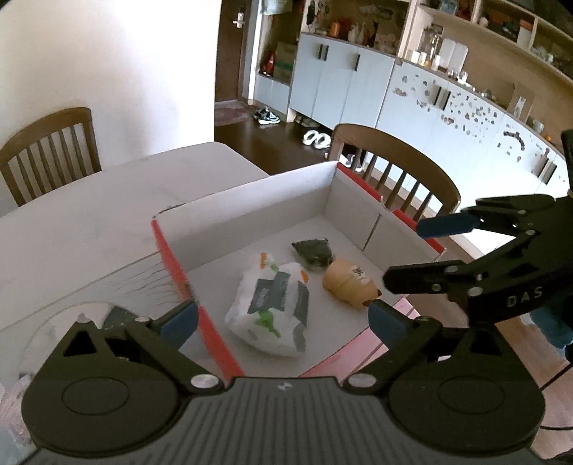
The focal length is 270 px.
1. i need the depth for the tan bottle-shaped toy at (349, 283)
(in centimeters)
31.9 centimeters.
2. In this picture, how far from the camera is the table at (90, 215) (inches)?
15.2 inches.
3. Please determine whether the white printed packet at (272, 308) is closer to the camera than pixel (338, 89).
Yes.
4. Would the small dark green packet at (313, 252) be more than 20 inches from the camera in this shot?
No.
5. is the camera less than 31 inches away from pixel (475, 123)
No.
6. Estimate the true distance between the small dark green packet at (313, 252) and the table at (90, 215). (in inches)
15.5 inches.
